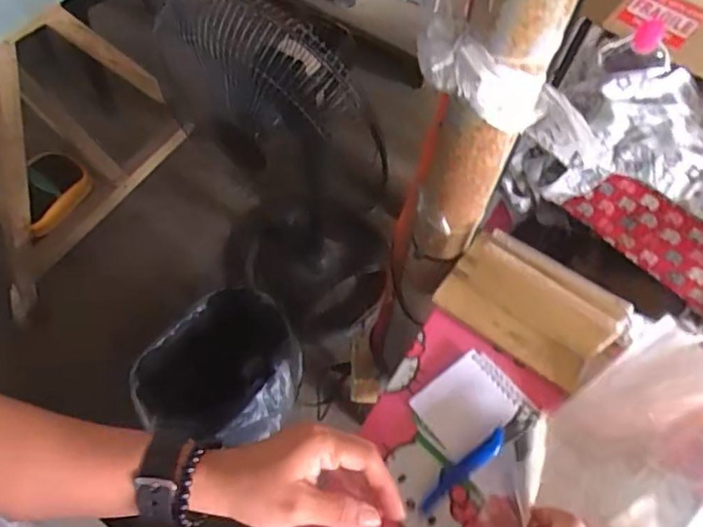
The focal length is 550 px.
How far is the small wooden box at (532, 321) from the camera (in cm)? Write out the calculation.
Endpoints: (465, 253), (620, 352)
Actual size: about 16.6 cm
Size in pixels = sqrt((620 - 465)^2 + (352 - 253)^2) = 184 px
Distance = focal length * actual size / size in pixels = 550 * 16.6 / 184 = 49.6 cm
